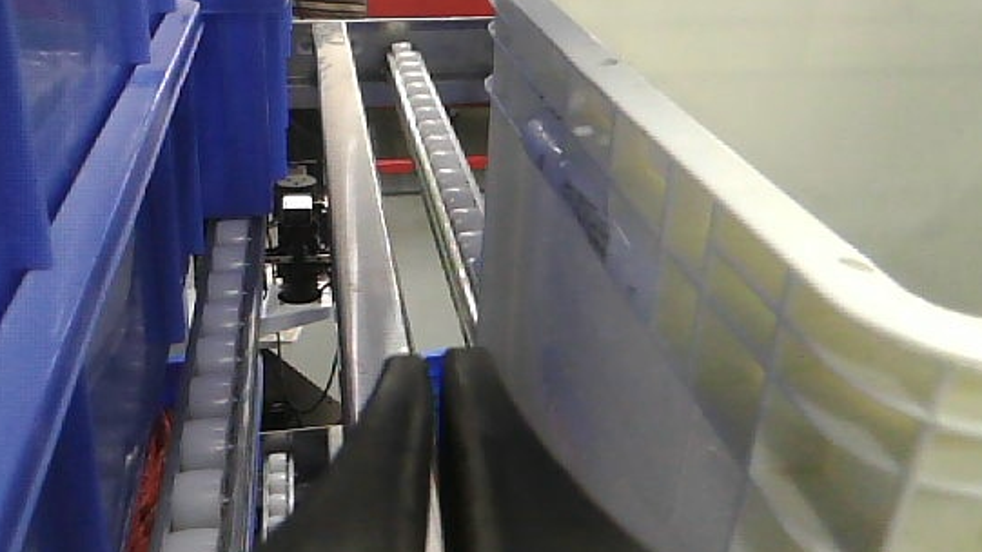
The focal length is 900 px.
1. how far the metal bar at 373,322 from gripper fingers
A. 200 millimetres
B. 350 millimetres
B.
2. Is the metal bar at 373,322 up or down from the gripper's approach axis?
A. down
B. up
A.
